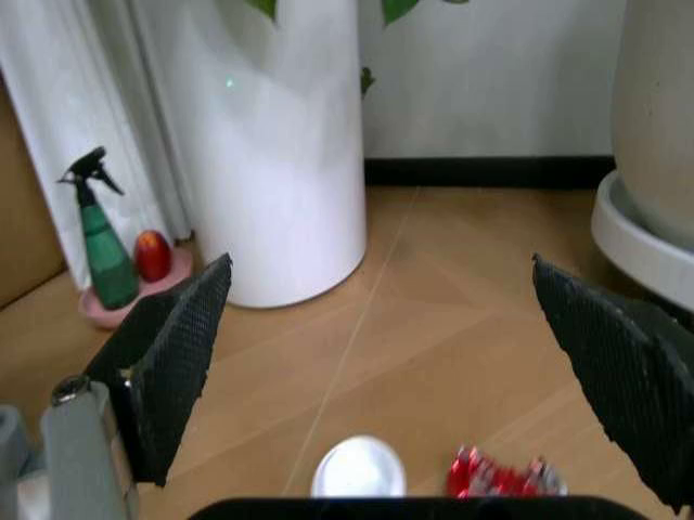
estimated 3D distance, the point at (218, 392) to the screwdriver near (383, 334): Not in view
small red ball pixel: (153, 255)
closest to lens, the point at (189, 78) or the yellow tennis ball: No yellow tennis ball in view
